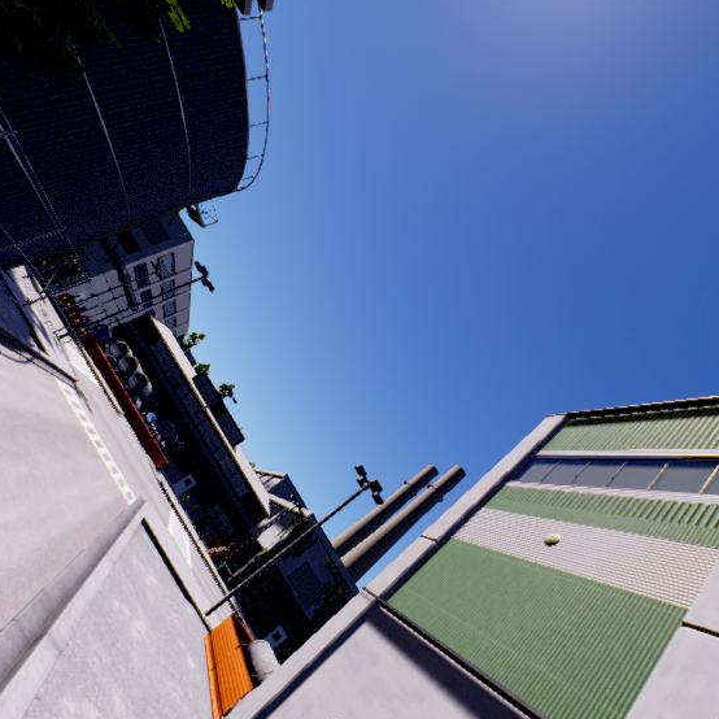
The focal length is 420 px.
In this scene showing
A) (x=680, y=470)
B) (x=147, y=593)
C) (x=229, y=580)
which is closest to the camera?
(x=680, y=470)

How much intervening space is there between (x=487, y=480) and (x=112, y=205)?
64.5 ft

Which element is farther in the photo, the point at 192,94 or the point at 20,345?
the point at 192,94

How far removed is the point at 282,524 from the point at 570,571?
45.8 meters

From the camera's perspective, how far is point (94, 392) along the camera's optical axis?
28.8m

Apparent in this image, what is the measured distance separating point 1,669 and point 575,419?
1691 cm

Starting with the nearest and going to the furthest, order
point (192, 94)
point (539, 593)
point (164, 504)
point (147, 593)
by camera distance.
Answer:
point (539, 593)
point (147, 593)
point (192, 94)
point (164, 504)

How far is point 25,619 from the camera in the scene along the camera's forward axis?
554 cm

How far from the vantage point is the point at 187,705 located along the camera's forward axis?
396 inches

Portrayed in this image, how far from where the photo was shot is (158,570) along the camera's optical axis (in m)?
17.3

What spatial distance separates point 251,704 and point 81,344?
36.9 meters

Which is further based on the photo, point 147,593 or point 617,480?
point 147,593

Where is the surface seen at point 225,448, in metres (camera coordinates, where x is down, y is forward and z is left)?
(11.16, 52.20, 17.07)

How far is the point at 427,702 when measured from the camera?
836 cm

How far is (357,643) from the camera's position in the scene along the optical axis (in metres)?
11.1

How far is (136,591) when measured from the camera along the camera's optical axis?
12535 mm

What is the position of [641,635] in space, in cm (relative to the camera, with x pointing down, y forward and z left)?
(464, 733, -474)

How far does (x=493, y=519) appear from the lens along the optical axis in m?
13.0

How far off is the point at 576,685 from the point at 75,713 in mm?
7787

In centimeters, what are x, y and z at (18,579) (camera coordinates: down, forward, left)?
(326, 609, 508)

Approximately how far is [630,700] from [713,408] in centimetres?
896

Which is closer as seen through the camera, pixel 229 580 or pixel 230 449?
pixel 229 580

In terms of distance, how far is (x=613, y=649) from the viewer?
24.2ft
